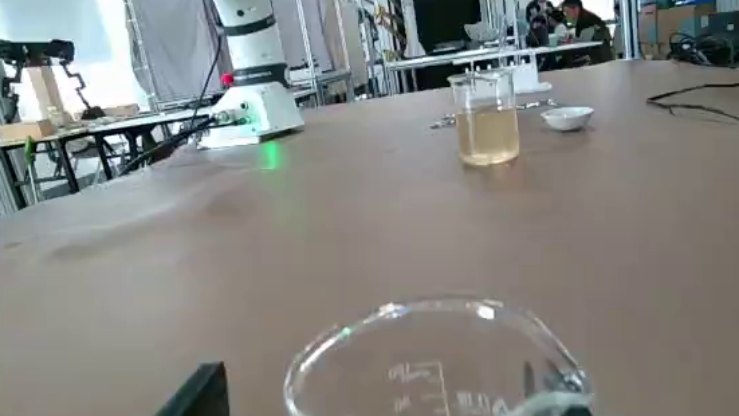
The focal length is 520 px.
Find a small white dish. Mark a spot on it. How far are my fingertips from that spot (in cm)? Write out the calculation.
Where the fingertips would meet: pixel (385, 362), depth ~ 15.6 cm
Small white dish: pixel (565, 118), depth ~ 68.5 cm
Ahead = object depth - fingertip depth = 68.5 - 15.6 = 52.9 cm
Right of the fingertips ~ 20.9 cm
Down from the fingertips ~ -13.6 cm
Straight-line distance = sqrt(ahead**2 + right**2 + down**2) = sqrt(52.9**2 + 20.9**2 + (-13.6)**2) = 58.5 cm
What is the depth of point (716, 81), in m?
0.937
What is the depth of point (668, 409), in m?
0.183
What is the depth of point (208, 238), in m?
0.470
